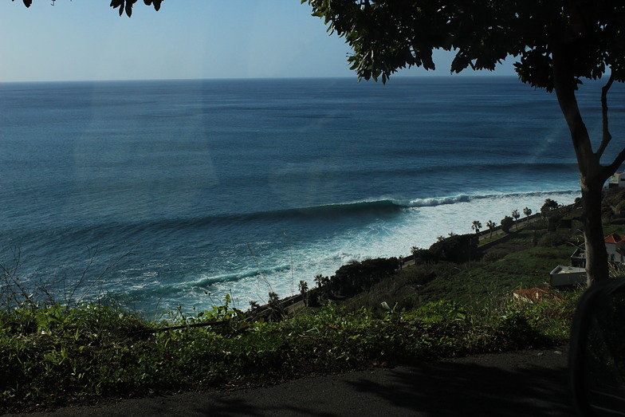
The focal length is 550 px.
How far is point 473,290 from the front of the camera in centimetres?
1108

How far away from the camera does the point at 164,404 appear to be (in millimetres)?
3559

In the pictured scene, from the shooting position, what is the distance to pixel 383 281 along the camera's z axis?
1662 centimetres

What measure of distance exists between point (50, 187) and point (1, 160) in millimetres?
14077

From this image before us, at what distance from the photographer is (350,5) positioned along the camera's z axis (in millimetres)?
5484

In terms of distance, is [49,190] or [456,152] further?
[456,152]

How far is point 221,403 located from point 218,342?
76cm

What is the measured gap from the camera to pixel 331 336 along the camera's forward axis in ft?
14.6

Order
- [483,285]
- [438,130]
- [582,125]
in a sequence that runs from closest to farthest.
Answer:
[582,125] → [483,285] → [438,130]

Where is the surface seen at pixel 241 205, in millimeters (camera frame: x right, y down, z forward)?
(-4660, -208, 36219)

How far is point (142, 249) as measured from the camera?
91.0 feet

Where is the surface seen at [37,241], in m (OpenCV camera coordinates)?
(-14.07, 1.72, 28.41)

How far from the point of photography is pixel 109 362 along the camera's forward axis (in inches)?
156

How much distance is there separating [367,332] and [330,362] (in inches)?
20.4

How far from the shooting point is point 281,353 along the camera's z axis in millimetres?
4180

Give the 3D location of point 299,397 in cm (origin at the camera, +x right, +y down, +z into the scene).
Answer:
(-9, 125, 366)

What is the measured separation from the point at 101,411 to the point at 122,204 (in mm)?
34939

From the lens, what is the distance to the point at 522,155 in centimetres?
5672

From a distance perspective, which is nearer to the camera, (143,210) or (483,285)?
(483,285)

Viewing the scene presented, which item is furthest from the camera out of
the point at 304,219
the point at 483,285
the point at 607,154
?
the point at 607,154

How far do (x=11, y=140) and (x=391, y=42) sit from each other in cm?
6754

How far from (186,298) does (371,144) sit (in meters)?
44.9
